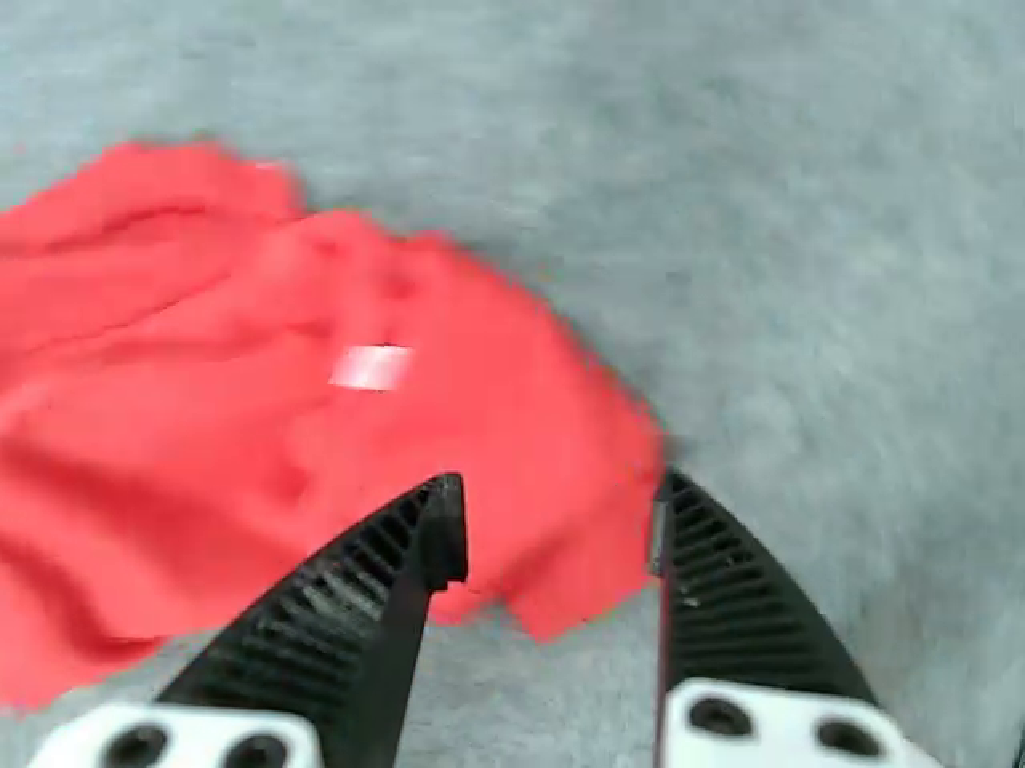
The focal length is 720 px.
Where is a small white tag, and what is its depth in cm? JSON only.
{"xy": [372, 368], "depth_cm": 26.4}
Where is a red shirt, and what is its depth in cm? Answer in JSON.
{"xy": [287, 418], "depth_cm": 26.3}
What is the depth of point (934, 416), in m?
0.291
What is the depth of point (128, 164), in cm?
25.1
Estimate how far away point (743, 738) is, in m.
0.072
